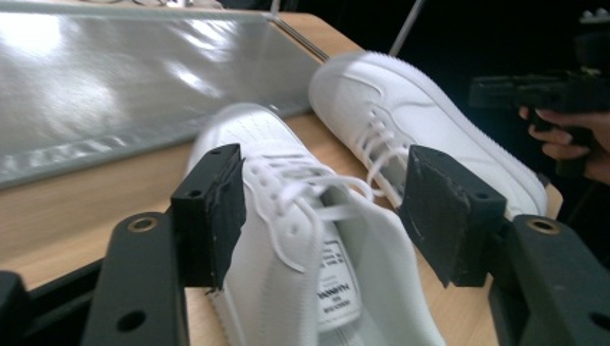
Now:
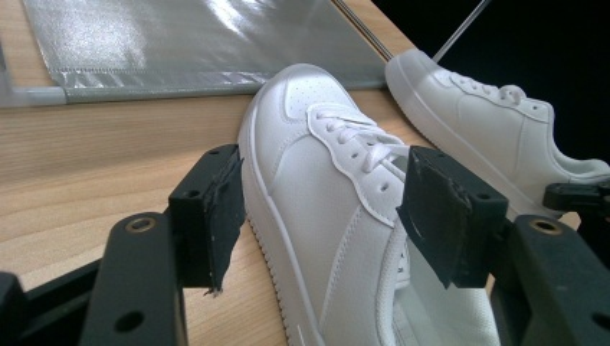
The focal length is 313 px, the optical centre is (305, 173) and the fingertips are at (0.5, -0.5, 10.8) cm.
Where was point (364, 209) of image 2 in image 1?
[278, 257]
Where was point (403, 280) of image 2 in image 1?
[350, 313]
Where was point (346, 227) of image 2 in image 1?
[265, 275]
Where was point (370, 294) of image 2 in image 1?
[290, 341]
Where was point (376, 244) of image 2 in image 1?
[289, 292]
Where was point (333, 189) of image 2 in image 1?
[255, 235]
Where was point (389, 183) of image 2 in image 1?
[297, 225]
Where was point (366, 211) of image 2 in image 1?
[279, 258]
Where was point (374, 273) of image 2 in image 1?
[291, 322]
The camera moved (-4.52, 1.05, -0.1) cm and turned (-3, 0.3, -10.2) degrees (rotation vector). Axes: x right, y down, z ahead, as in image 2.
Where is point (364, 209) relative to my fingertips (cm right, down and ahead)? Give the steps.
Match in image 1: (278, 257)
Lens distortion: small
With the camera's turn undone = (278, 257) rotated by (3, -0.3, 10.2) degrees = (264, 234)
Disparity in x = 264 - 364 = -100 px
Pixels from centre = 264 - 305 = -41 px
Depth = (focal length * move right - pixels from centre * move ahead) / disparity = (313 * (-4.52) - (-41) * (-0.1)) / (-100) = (-1414.76 - 4.1) / (-100) = -1418.86 / (-100) = 14.2 cm
Right of the camera = (x - centre x) * depth / focal length = (364 - 305) * 14.2 / 313 = 2.7 cm
Down from the camera = (y - centre y) * depth / focal length = (209 - 173) * 14.2 / 313 = 1.6 cm
Offset = (right, down, depth) - fingertips = (2.7, 1.6, 14.2) - (0.5, -0.5, 10.8) = (2.2, 2.1, 3.4) cm
Would the fingertips close on that exact spot? no
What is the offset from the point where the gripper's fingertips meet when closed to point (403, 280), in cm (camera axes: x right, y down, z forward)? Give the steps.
Match in image 1: (350, 313)
Lens distortion: small
With the camera's turn undone = (350, 313) rotated by (3, -0.3, 10.2) degrees = (324, 299)
Disparity in x = 324 - 403 = -79 px
Pixels from centre = 324 - 305 = 19 px
Depth = (focal length * move right - pixels from centre * move ahead) / disparity = (313 * (-4.52) - 19 * (-0.1)) / (-79) = (-1414.76 - (-1.9)) / (-79) = -1412.86 / (-79) = 17.9 cm
Right of the camera = (x - centre x) * depth / focal length = (403 - 305) * 17.9 / 313 = 5.6 cm
Down from the camera = (y - centre y) * depth / focal length = (280 - 173) * 17.9 / 313 = 6.1 cm
Offset = (right, down, depth) - fingertips = (5.6, 6.1, 17.9) - (0.5, -0.5, 10.8) = (5.1, 6.6, 7.1) cm
Would the fingertips close on that exact spot? no
